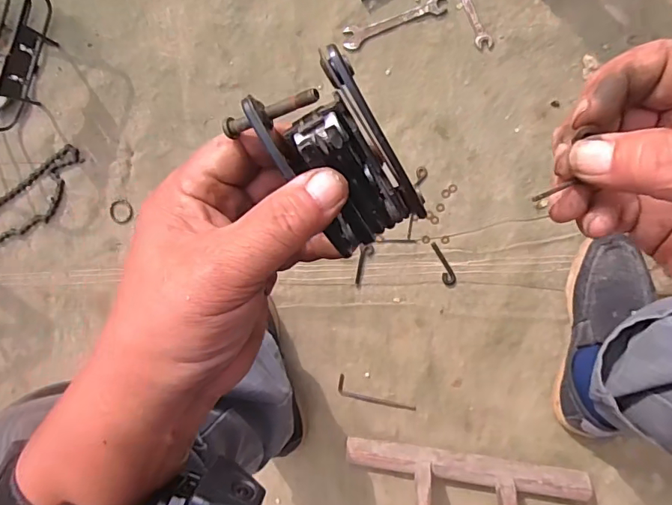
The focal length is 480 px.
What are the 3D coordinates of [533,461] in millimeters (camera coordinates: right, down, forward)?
(266, 282, 698)

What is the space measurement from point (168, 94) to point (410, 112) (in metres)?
0.36

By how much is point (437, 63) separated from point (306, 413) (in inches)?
21.06

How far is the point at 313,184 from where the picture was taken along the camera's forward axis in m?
0.19

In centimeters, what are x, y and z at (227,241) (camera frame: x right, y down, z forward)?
(-4.2, -0.5, 17.9)

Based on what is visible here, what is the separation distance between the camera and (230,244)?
0.18m

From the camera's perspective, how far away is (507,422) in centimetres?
70.8

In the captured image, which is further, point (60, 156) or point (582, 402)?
point (60, 156)

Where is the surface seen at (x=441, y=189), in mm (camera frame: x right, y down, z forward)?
(147, -91, 684)

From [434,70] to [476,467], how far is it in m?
0.55

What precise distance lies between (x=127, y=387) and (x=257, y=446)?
40.2 cm

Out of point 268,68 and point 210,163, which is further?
point 268,68

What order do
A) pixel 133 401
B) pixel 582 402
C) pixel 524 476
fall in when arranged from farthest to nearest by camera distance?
pixel 524 476 → pixel 582 402 → pixel 133 401

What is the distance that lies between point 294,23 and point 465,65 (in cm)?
25.4

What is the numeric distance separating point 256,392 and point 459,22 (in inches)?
21.83

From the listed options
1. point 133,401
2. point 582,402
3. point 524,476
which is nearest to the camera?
point 133,401

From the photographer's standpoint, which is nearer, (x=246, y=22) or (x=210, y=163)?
(x=210, y=163)

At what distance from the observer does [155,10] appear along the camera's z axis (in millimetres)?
668

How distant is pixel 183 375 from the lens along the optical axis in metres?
0.19

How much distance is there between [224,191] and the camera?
0.21m

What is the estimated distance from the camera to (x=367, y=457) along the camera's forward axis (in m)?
0.70

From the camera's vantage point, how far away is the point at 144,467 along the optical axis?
7.99 inches

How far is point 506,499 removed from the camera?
26.08 inches
